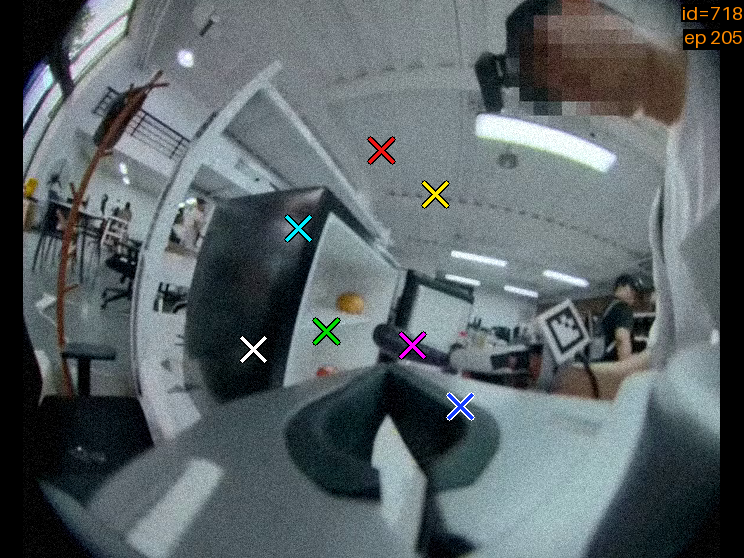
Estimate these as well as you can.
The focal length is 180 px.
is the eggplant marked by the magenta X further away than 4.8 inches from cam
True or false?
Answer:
True.
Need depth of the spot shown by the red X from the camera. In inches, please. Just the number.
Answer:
75.5
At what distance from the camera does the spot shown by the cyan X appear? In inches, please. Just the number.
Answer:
7.4
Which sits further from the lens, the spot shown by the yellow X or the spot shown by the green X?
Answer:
spot shown by the yellow X
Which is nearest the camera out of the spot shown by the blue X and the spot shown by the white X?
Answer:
spot shown by the blue X
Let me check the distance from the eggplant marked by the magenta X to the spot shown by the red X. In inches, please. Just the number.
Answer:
94.1
